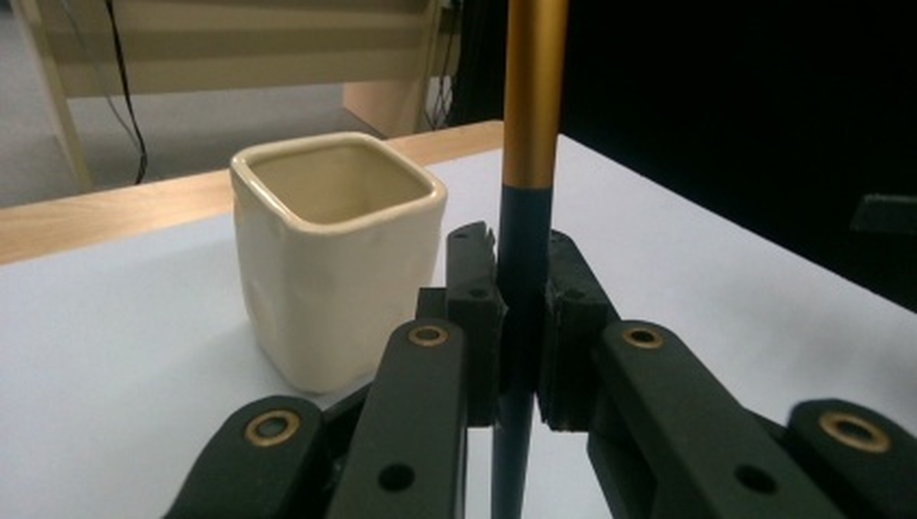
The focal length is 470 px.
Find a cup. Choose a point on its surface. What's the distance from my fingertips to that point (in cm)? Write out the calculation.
Where the fingertips would meet: pixel (500, 267), depth ≈ 11.2 cm
Cup: pixel (338, 206), depth ≈ 26.7 cm
Forward = object depth − fingertip depth = 26.7 − 11.2 = 15.5 cm
Right of the fingertips ≈ -7.8 cm
Down from the fingertips ≈ -3.2 cm
Distance = √(forward² + right² + down²) = √(15.5² + (-7.8)² + (-3.2)²) = 17.6 cm
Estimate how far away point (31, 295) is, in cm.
26.5
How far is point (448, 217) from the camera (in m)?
0.411
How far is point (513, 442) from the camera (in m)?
0.097
